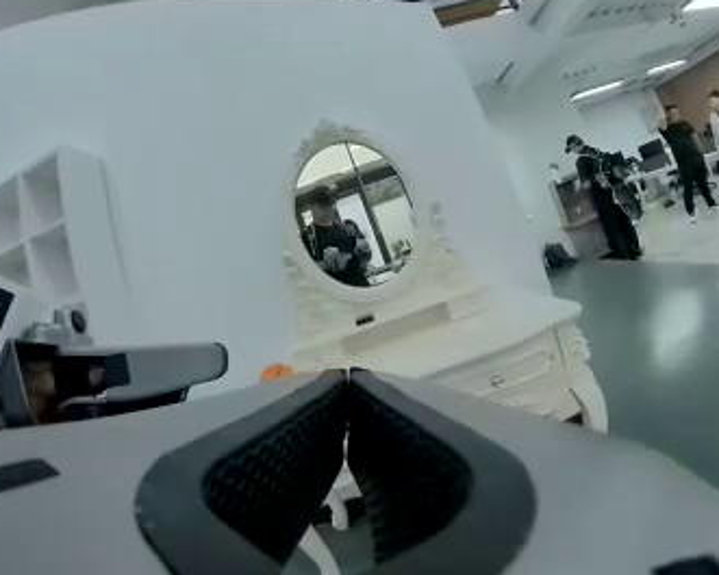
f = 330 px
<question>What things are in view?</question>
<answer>Gripper, dressing table, oval mirror, white shelves, people</answer>
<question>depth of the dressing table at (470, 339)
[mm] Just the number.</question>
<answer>941</answer>
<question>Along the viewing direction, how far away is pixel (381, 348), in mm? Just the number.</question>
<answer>1152</answer>
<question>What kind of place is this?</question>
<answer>An indoor open room, like an office</answer>
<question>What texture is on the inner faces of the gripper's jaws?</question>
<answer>A raised, bumpy grid-like texture</answer>
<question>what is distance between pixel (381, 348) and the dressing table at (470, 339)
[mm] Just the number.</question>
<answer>325</answer>
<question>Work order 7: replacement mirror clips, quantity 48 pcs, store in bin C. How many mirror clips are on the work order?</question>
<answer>The work order lists 48 pcs of replacement mirror clips.</answer>
